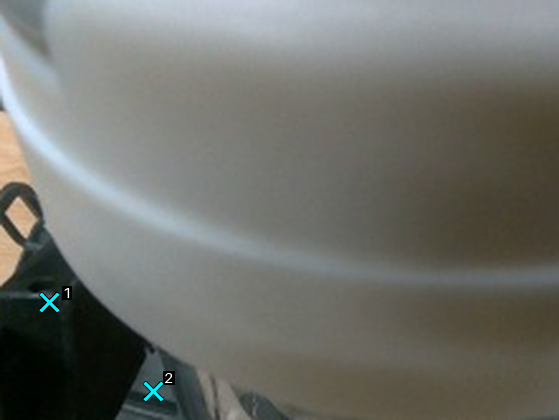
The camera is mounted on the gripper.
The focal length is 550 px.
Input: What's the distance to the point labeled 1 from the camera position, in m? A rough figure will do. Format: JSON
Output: {"answer_m": 0.07}
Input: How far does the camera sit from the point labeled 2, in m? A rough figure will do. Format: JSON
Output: {"answer_m": 0.19}
